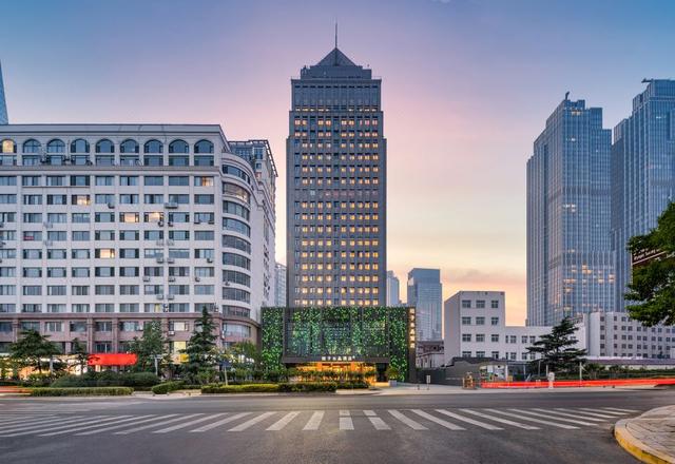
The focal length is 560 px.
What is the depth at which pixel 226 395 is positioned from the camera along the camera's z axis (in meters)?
46.4

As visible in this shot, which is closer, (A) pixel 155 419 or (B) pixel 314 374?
(A) pixel 155 419

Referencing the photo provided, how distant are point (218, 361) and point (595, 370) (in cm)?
4984

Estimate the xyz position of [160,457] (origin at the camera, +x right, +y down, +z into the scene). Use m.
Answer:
(-4.33, 5.52, 13.79)

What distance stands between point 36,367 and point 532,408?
58265 mm

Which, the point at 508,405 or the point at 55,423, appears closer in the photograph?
the point at 55,423

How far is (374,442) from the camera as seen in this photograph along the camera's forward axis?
1562 centimetres

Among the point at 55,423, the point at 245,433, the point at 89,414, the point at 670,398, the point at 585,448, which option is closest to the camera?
the point at 585,448

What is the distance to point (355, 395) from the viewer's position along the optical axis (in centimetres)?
4612

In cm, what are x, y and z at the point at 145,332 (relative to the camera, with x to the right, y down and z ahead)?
(-2431, 1272, 7100)

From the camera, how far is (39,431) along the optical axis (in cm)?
2028

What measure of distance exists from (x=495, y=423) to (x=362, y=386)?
36.8 meters

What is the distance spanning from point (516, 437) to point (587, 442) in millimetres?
1955

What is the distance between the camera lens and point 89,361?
75812mm

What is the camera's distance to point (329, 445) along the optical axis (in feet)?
49.5

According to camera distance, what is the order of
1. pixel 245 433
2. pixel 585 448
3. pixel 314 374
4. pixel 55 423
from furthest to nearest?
1. pixel 314 374
2. pixel 55 423
3. pixel 245 433
4. pixel 585 448

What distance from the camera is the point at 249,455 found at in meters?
13.8

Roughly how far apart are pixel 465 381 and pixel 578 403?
1105 inches

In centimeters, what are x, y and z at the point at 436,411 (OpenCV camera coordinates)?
(458, 836, 2612)

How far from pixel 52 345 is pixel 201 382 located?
20.5m

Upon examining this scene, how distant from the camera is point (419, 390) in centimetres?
5603

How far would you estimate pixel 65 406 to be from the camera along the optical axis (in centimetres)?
3659

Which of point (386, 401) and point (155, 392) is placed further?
point (155, 392)
